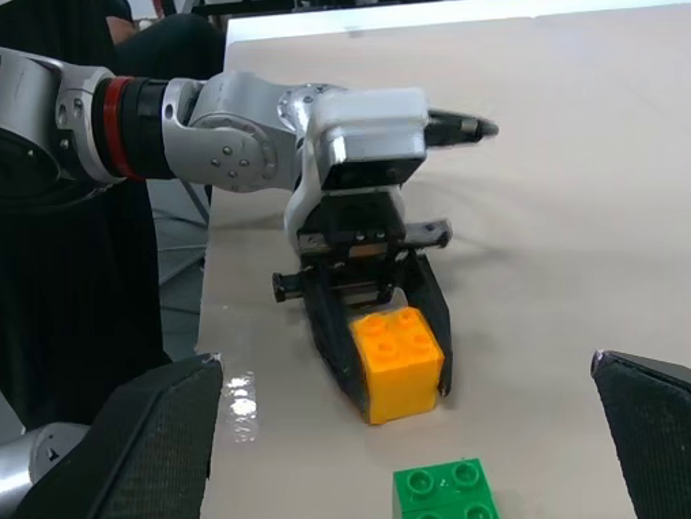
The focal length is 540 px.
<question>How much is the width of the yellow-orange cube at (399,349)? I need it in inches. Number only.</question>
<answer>1.3</answer>
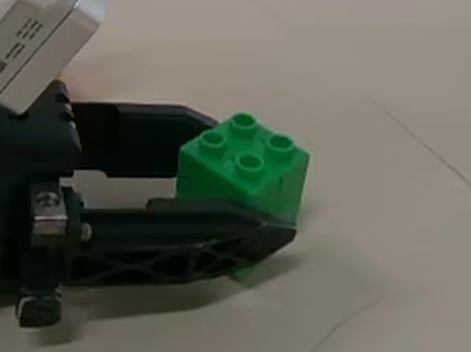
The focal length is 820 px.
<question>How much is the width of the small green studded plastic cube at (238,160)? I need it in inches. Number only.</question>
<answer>1.5</answer>
